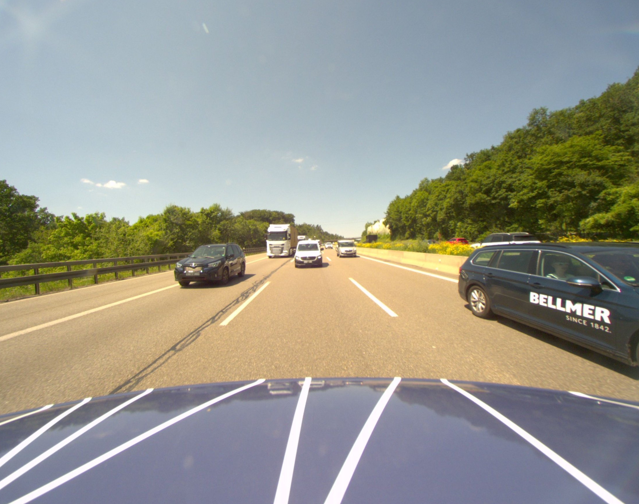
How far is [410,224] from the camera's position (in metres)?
78.7

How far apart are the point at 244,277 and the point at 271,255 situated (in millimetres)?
16556

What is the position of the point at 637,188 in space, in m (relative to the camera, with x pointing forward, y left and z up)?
(25.61, -29.32, 5.95)

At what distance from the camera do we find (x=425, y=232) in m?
69.7

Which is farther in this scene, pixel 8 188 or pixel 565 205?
pixel 8 188

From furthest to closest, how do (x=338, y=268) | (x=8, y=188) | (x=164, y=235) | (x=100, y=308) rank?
1. (x=8, y=188)
2. (x=164, y=235)
3. (x=338, y=268)
4. (x=100, y=308)

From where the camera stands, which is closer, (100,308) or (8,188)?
(100,308)

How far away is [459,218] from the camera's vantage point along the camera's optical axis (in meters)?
52.0

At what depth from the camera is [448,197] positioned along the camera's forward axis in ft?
185

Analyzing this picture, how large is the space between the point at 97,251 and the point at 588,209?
53514 millimetres

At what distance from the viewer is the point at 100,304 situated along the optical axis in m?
7.84

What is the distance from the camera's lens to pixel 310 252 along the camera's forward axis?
18374mm

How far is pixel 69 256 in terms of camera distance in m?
23.6

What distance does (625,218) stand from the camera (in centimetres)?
2539

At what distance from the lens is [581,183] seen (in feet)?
93.9

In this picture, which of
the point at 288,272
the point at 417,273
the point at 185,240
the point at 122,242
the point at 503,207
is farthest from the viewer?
the point at 503,207

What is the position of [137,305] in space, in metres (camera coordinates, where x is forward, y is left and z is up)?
(7.65, 5.43, -1.60)

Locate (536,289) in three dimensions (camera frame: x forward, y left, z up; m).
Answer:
(3.96, -3.11, -0.54)

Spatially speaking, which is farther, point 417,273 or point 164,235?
point 164,235

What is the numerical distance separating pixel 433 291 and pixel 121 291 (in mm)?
11563

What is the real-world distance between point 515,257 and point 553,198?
3586 cm

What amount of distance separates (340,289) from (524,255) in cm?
564

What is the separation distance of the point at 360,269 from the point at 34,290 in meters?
15.4
